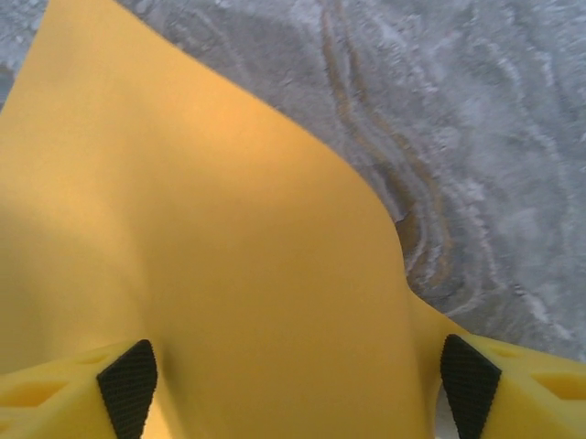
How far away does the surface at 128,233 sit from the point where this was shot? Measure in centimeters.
Looks like 11.2 centimeters.

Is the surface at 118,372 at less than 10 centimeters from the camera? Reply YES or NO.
YES

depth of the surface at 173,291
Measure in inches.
Looks like 4.3 inches.

